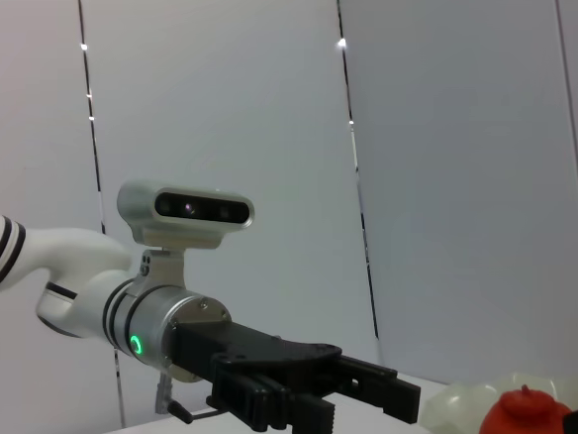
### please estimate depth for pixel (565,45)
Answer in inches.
Approx. 24.5 in.

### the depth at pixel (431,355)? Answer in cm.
Approx. 86.0 cm.

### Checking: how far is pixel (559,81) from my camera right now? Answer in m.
Approx. 0.632 m.

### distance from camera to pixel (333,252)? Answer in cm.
Approx. 95.8 cm.

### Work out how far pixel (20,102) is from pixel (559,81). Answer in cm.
Approx. 66.7 cm.

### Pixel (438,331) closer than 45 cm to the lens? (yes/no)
No.

